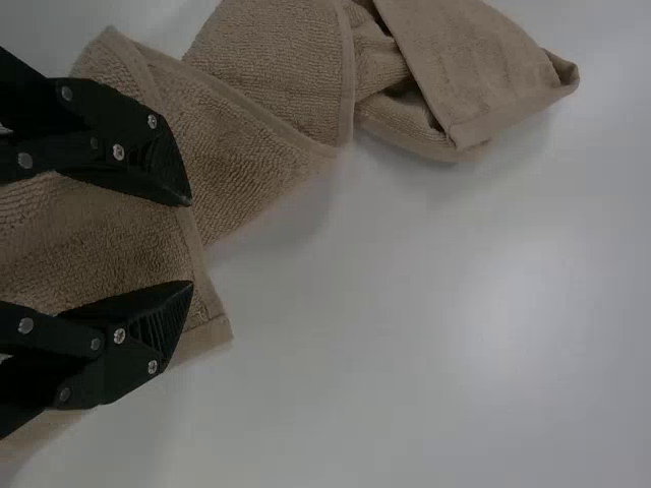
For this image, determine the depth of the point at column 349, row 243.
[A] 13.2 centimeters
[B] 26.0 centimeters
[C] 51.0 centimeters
B
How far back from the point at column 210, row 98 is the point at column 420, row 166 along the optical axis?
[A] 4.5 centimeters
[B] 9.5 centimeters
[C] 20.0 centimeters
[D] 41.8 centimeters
B
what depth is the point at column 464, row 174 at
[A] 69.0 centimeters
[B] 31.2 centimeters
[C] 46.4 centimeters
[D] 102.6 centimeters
B
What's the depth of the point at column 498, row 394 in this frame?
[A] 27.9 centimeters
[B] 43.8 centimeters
A
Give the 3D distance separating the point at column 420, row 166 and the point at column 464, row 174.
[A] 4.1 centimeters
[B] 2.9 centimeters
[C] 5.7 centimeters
A
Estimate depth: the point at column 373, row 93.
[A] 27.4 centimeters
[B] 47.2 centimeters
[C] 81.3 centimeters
A
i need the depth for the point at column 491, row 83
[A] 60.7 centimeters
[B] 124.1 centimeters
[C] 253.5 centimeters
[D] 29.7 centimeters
D
